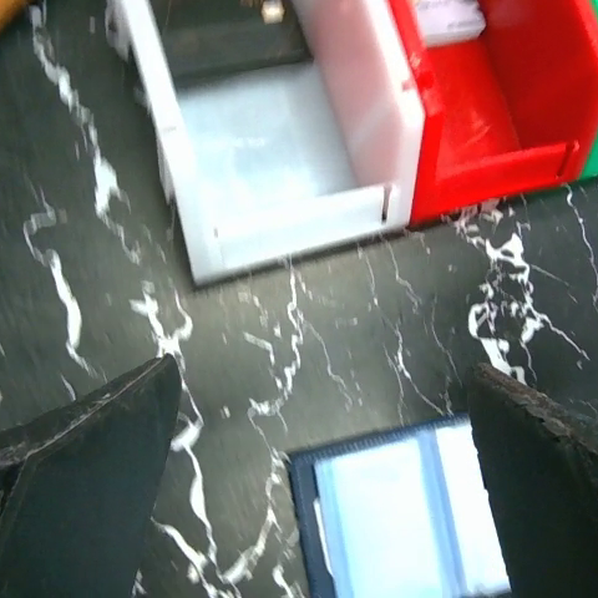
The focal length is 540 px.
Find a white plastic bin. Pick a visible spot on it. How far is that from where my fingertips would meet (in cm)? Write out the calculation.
Where the fingertips would meet: pixel (319, 368), depth ≈ 14.9 cm
White plastic bin: pixel (292, 140), depth ≈ 31.5 cm
Forward = object depth − fingertip depth = 31.5 − 14.9 = 16.6 cm
Right of the fingertips ≈ -1.9 cm
Down from the fingertips ≈ -11.4 cm
Total distance = √(forward² + right² + down²) = √(16.6² + (-1.9)² + (-11.4)²) = 20.2 cm
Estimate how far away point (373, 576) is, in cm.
28.9
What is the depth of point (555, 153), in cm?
31.2
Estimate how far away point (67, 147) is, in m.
0.283
